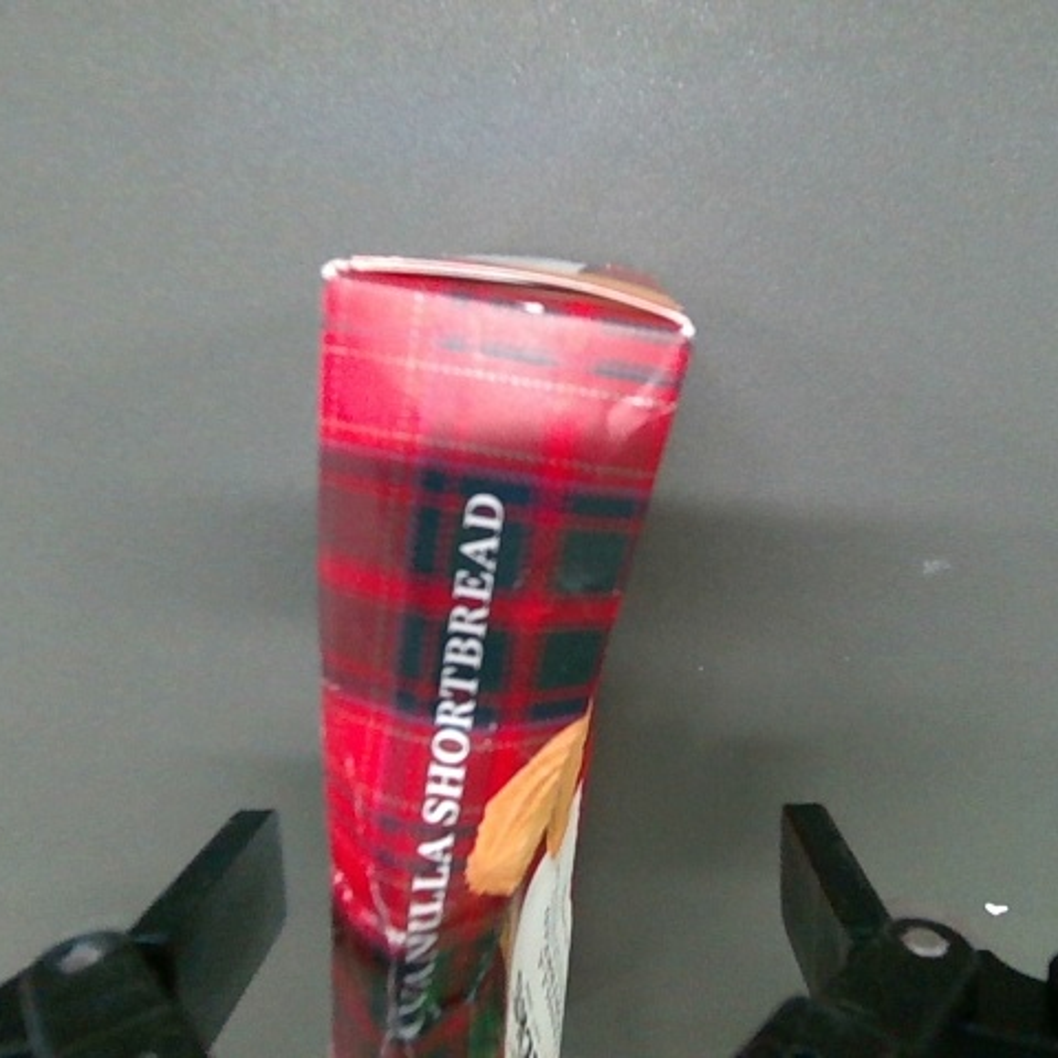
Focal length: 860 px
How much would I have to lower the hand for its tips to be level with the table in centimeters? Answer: I'd estimate 6.2 cm.
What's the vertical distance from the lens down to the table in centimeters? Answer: The camera is at 20.2 cm.
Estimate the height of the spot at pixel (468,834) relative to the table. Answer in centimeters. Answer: It's 10.6 cm up.
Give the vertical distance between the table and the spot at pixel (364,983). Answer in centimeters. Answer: It's 10.3 cm up.
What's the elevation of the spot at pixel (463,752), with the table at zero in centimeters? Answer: It's 10.6 cm up.
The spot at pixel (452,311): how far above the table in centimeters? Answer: Its height is 10.4 cm.
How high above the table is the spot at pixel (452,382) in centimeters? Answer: It's 10.5 cm up.
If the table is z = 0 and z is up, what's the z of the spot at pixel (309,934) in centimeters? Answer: Its height is 0.0 cm.
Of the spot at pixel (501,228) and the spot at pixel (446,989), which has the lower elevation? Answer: The spot at pixel (501,228) is lower.
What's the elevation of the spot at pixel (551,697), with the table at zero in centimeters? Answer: It's 10.2 cm up.
